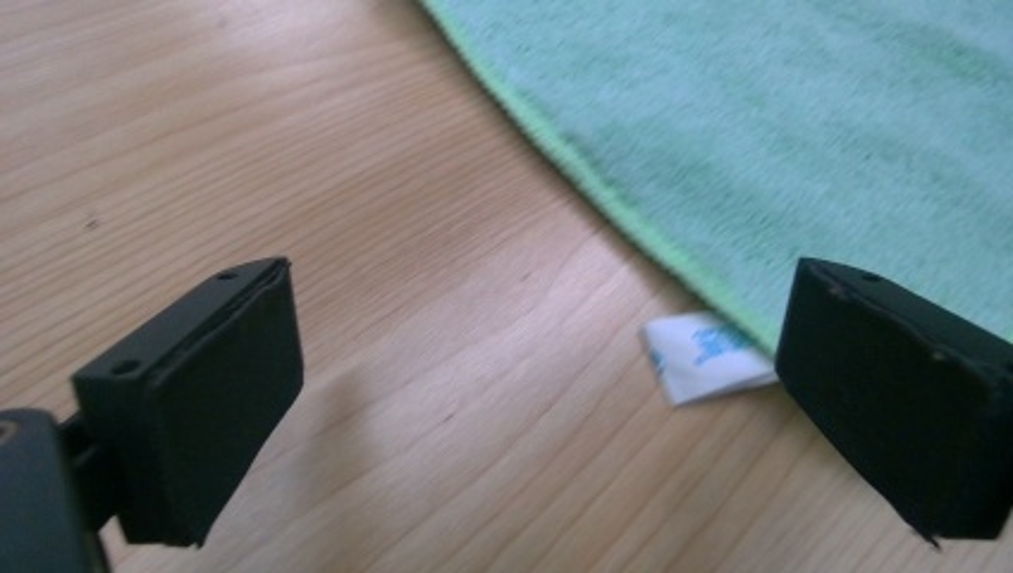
**Question:** From this photo, how wide is the small white tag? Answer in centimetres.
**Answer:** 2.4 cm

**Question:** How do the green microfibre cloth and the small white tag compare, which is closer to the camera?
**Answer:** the small white tag

**Question:** What's the distance between the green microfibre cloth at (782,130) and the small white tag at (708,359)? Answer in centimetres.
**Answer:** 8.5 cm

